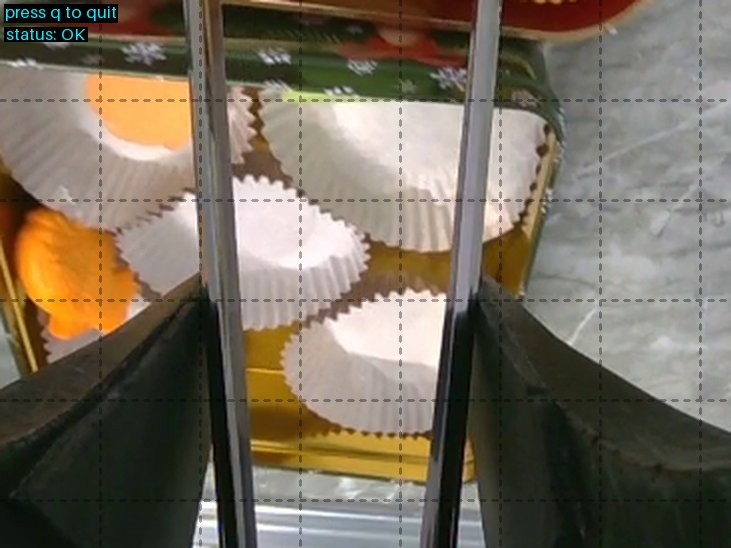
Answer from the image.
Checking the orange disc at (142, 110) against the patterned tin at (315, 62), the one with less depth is the patterned tin.
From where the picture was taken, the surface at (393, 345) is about 327 mm away.
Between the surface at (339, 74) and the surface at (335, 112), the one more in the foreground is the surface at (339, 74).
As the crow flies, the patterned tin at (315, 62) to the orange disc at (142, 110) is 70 mm.
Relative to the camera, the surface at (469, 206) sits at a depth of 131 mm.
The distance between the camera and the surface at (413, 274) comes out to 274 mm.
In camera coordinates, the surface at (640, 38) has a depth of 236 mm.
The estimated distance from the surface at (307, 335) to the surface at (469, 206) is 180 mm.
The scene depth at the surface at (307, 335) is 303 mm.
